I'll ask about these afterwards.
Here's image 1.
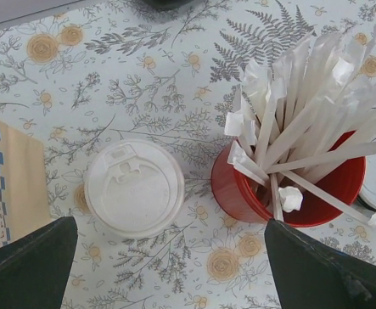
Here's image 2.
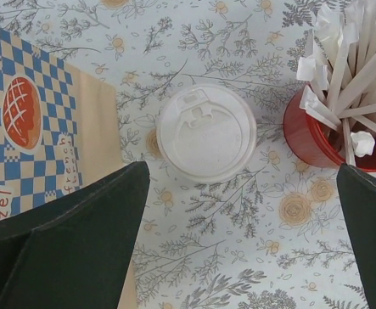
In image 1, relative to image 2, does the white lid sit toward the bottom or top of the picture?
bottom
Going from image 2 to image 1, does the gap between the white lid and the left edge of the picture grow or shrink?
shrink
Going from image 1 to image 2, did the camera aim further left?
yes
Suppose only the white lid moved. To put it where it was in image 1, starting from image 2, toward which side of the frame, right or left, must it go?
left
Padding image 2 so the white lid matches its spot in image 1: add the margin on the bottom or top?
top
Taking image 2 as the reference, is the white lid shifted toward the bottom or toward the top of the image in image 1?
toward the bottom
